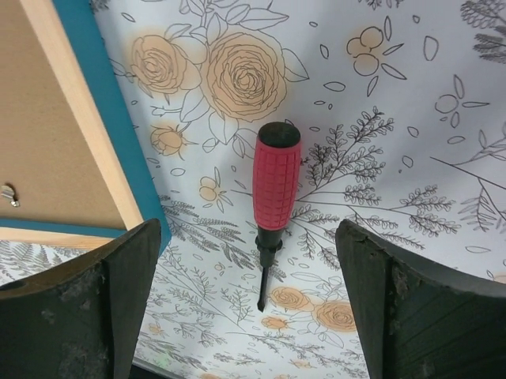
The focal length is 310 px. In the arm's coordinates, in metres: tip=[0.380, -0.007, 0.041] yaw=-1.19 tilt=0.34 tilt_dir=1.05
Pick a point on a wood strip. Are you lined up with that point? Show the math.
Wood strip: pixel (41, 12)
Going straight down, the gripper lands at: (252, 211)
Error right in the image: about -0.082 m
Error up in the image: about 0.089 m
Image right, in the arm's axes = (cos(yaw), sin(yaw)) = (cos(-1.19), sin(-1.19)) = (0.372, -0.928)
Image up, in the arm's axes = (-sin(yaw), cos(yaw)) = (0.928, 0.372)
Move = error right * image right + error up * image up = -0.082 * (0.372, -0.928) + 0.089 * (0.928, 0.372) = (0.052, 0.109) m
New position = tip + move = (0.380, -0.007) + (0.052, 0.109) = (0.432, 0.102) m
Length of the move = sqrt(0.052^2 + 0.109^2) = 0.121 m
Lined up (within 0.02 m)? 0.121 >= 0.02, so no
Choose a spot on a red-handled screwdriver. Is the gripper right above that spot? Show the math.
Red-handled screwdriver: pixel (277, 163)
Going straight down, the gripper lands at: (252, 211)
Error right in the image: about 0.012 m
Error up in the image: about 0.033 m
Image right, in the arm's axes = (cos(yaw), sin(yaw)) = (cos(-1.19), sin(-1.19)) = (0.372, -0.928)
Image up, in the arm's axes = (-sin(yaw), cos(yaw)) = (0.928, 0.372)
Move = error right * image right + error up * image up = 0.012 * (0.372, -0.928) + 0.033 * (0.928, 0.372) = (0.035, 0.001) m
New position = tip + move = (0.380, -0.007) + (0.035, 0.001) = (0.415, -0.006) m
Length of the move = sqrt(0.035^2 + 0.001^2) = 0.035 m
Lined up (within 0.02 m)? 0.035 >= 0.02, so no
